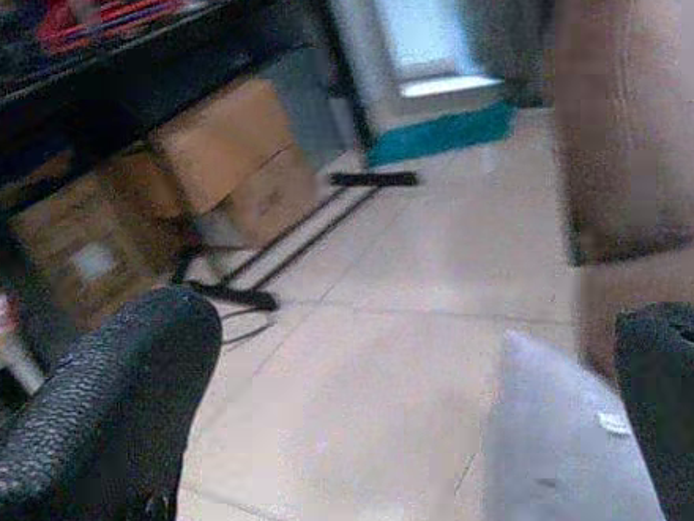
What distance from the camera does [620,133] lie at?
2.061 ft

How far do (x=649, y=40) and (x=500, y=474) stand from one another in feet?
1.477

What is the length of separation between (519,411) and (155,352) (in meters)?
0.551

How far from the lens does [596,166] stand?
25.37 inches

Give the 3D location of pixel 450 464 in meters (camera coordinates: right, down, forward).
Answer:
(0.165, 0.323, 0.999)

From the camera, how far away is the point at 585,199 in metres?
0.666

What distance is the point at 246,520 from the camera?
3.411 feet

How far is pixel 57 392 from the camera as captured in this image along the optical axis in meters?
0.067

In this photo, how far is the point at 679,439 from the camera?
0.082 metres

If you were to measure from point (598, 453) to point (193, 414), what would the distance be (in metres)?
0.477

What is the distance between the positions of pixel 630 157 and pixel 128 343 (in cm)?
64.9

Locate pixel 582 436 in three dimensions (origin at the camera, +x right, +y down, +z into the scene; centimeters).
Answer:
(19.2, 14.3, 51.1)

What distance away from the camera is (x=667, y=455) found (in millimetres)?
85

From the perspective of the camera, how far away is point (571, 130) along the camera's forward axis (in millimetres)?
649

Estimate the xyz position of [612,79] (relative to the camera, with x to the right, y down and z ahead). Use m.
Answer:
(0.264, -0.178, 0.628)

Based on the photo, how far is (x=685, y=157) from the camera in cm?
64.6
